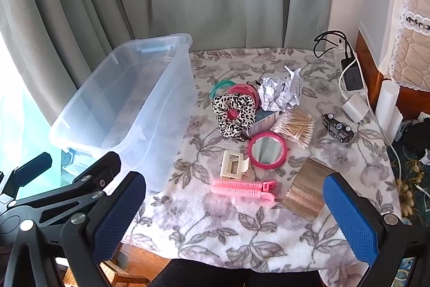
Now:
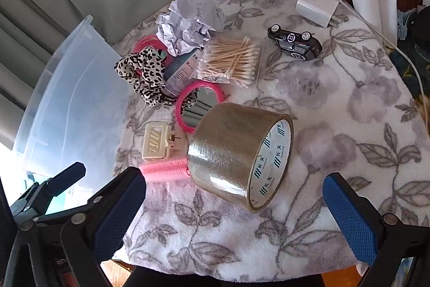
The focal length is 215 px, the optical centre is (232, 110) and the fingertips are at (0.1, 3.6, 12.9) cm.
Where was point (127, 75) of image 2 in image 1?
[223, 109]
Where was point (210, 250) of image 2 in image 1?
[269, 247]
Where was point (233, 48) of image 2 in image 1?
[301, 120]
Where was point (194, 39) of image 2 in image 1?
[283, 105]
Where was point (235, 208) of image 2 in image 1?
[288, 221]
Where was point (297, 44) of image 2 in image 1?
[341, 132]
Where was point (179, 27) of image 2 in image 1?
[279, 94]
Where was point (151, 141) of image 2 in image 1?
[230, 164]
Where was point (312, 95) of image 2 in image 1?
[341, 164]
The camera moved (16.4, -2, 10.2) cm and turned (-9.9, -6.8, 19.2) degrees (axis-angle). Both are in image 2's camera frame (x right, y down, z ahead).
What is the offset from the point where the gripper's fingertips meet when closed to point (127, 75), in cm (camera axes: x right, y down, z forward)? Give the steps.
Match in image 1: (223, 109)
Lens distortion: too large to triangulate
Depth ≈ 26.7 cm
Right of the camera ≈ -14.4 cm
Down from the camera ≈ -4.7 cm
From the fingertips = (right, down, depth) - fingertips = (-14.4, -4.7, 26.7) - (0.1, 3.6, 12.9) = (-14.5, -8.3, 13.8) cm
Is that point where the fingertips would close? no
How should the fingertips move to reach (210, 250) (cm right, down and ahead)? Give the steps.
Match in image 1: (269, 247)
Lens distortion: too large to triangulate
Depth ≈ 18.7 cm
Right of the camera ≈ -2.2 cm
Down from the camera ≈ 14.5 cm
From the fingertips = (right, down, depth) - fingertips = (-2.2, 14.5, 18.7) - (0.1, 3.6, 12.9) = (-2.3, 10.9, 5.8) cm
Is that point where the fingertips would close? no
